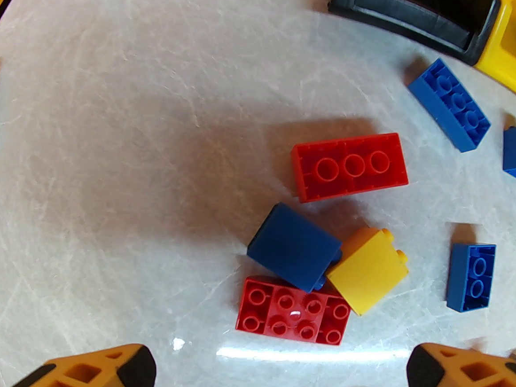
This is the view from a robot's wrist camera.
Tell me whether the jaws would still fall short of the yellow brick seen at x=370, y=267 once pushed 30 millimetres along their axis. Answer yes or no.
yes
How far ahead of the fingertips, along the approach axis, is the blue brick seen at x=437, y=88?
roughly 12.1 centimetres
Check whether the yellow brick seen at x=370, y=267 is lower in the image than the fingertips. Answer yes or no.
no
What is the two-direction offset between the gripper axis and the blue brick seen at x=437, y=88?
12.3 centimetres to the right and 8.3 centimetres up
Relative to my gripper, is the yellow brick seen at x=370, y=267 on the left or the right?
right
